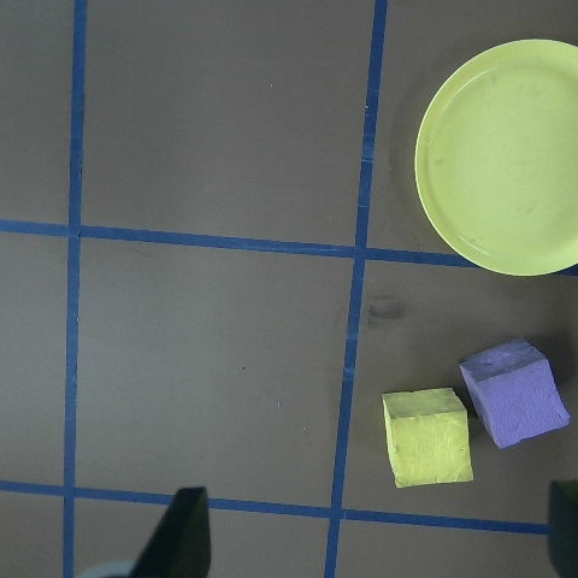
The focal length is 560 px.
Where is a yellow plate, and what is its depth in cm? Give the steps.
Location: (531, 143)
Edges: (531, 40), (531, 273)
Apparent size = 273 - 40 = 233 px
Actual size ≈ 18.4 cm
Depth = focal length × actual size / apparent size = 560 × 18.4 / 233 = 44.2 cm
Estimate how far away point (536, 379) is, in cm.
42.5
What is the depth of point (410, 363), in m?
0.489
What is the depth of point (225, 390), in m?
0.495
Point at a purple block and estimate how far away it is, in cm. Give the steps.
Location: (511, 382)
Edges: (496, 347), (532, 437)
Apparent size = √((532 - 496)² + (437 - 347)²) = 97 px
Actual size ≈ 7.8 cm
Depth = focal length × actual size / apparent size = 560 × 7.8 / 97 = 45.0 cm
